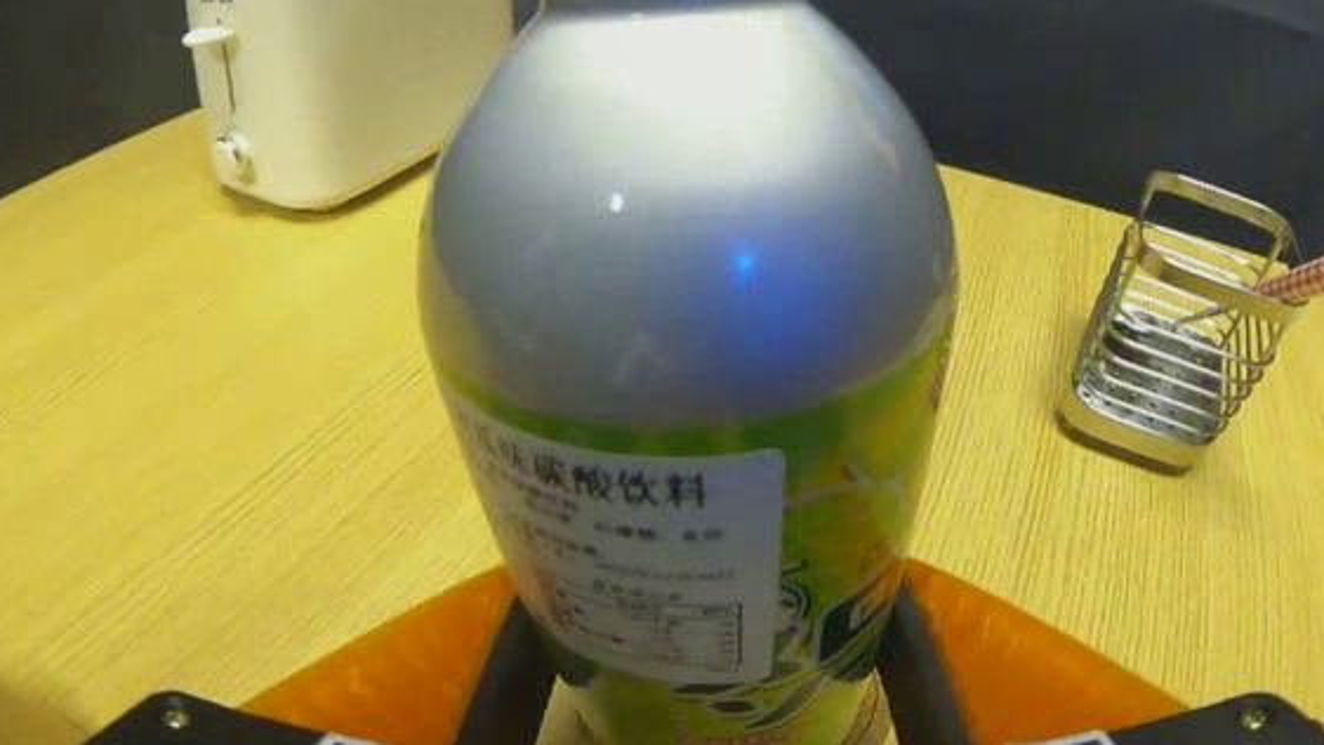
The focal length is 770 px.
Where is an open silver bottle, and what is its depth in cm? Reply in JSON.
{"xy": [689, 215], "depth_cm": 6.7}
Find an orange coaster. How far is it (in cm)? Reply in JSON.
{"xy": [389, 675], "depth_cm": 9.3}
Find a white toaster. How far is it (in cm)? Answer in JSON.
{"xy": [347, 64], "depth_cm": 37.3}
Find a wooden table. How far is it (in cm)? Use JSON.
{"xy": [144, 427], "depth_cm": 25.5}
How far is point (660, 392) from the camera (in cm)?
6.9
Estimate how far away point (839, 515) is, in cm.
8.4
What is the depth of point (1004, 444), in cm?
27.7
